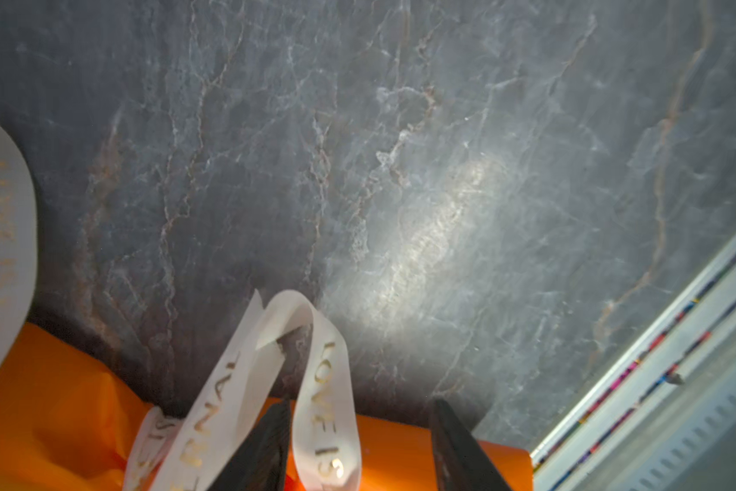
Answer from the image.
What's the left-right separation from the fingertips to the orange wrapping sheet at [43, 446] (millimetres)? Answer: 118 millimetres left
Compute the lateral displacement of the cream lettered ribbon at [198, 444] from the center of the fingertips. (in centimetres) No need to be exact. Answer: 5 centimetres left
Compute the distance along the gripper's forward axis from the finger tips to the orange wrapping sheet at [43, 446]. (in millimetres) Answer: 9 millimetres
